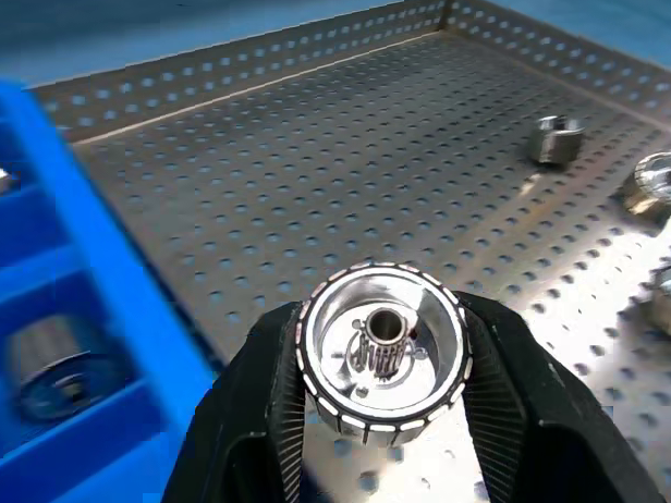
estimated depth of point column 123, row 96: 295 millimetres
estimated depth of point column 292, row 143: 298 millimetres
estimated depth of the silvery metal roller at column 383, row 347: 84 millimetres
